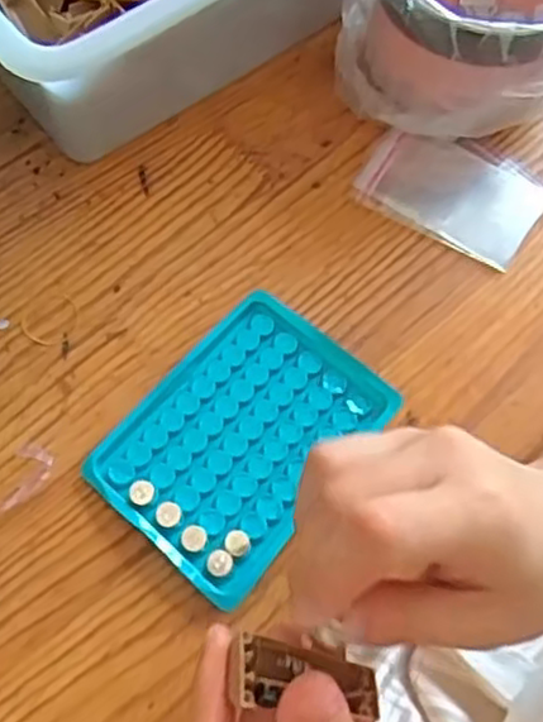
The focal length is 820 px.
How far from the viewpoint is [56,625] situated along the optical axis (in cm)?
37.0

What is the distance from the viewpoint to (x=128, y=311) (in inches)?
16.96

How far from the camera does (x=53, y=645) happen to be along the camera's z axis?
36.7 centimetres

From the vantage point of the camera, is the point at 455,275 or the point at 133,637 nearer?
the point at 133,637

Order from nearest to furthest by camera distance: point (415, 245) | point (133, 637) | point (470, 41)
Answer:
1. point (133, 637)
2. point (470, 41)
3. point (415, 245)

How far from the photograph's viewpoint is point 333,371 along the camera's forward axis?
423mm

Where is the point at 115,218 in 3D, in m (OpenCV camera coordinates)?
(-0.088, -0.081, 0.453)

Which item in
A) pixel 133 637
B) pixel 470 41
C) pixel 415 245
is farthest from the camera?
pixel 415 245

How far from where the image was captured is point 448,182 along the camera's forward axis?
520 millimetres

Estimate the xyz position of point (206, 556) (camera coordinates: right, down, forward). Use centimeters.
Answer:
(-3.0, 8.7, 38.0)

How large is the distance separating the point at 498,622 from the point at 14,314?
276 mm

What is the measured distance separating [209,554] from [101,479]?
61mm

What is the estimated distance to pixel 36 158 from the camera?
1.504ft

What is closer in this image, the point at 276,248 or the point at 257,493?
the point at 257,493

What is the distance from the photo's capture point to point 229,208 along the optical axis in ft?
1.516

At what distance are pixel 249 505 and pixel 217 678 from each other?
138 millimetres

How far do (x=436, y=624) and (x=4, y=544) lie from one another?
20.6 cm

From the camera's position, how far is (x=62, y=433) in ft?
1.318

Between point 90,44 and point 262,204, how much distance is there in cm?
14.4

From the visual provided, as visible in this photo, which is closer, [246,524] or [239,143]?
[246,524]

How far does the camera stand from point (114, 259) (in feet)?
1.449

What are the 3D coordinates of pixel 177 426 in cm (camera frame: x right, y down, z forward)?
(-4.6, 3.1, 40.5)

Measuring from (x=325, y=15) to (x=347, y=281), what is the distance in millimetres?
180
